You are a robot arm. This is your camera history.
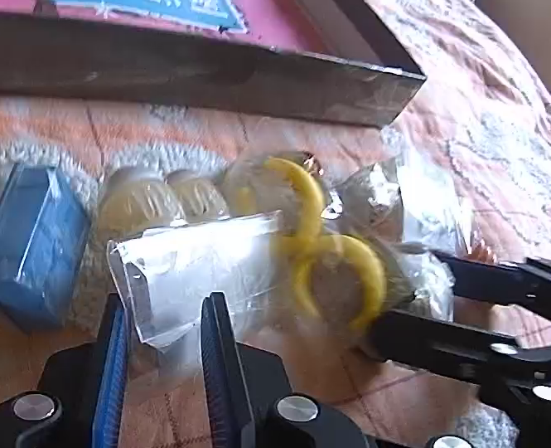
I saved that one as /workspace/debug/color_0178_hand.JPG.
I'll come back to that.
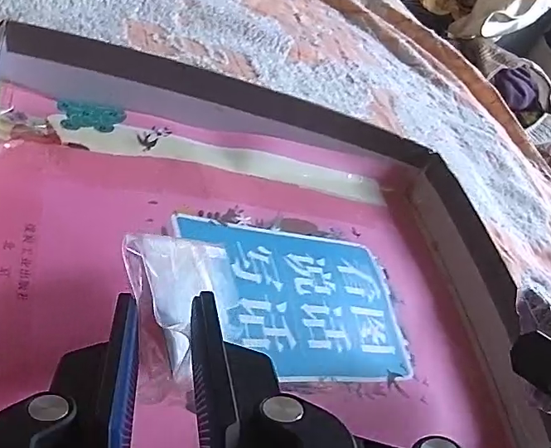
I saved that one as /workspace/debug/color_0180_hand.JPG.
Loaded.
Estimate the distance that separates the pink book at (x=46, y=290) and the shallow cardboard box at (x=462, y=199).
10.9 inches
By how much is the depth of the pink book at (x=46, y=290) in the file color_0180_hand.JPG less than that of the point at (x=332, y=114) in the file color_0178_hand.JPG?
3.8 inches
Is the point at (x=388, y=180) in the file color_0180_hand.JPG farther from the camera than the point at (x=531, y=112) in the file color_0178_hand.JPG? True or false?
False
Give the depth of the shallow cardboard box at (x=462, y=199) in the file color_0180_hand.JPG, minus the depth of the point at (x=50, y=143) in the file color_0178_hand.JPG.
6.7 inches
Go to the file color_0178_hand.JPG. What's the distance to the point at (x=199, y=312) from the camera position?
5.5 inches
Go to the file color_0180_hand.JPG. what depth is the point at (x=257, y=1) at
20.3 inches
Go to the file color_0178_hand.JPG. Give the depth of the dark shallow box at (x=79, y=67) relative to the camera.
7.0 inches
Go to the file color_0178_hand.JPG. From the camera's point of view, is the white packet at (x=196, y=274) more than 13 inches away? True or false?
False
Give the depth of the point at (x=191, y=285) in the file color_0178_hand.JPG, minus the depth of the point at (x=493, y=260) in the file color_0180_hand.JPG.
-6.8 inches
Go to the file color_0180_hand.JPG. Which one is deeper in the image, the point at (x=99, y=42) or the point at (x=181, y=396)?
The point at (x=99, y=42)
